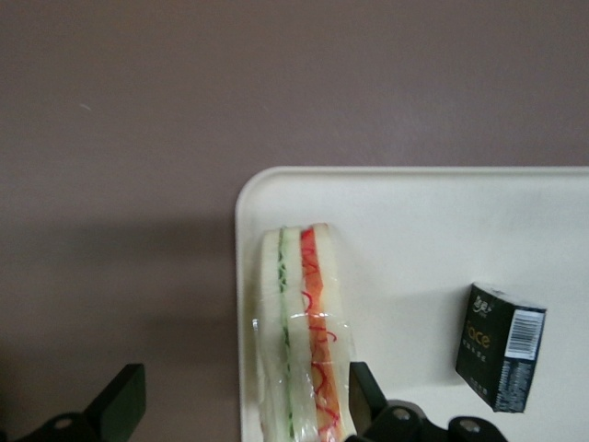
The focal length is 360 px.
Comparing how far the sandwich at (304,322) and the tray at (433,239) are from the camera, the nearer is the sandwich.
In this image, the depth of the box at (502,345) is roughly 9 inches.
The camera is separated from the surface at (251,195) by 11 inches.
